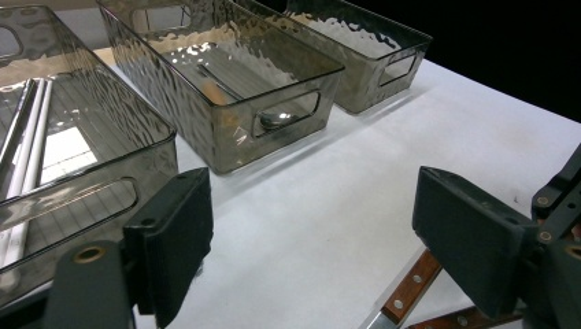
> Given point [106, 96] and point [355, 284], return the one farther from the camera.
point [106, 96]
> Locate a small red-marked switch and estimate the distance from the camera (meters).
I can't see the small red-marked switch here.
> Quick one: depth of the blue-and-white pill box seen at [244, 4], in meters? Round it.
I can't see the blue-and-white pill box here.
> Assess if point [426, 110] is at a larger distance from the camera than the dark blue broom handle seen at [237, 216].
I can't spot any dark blue broom handle.
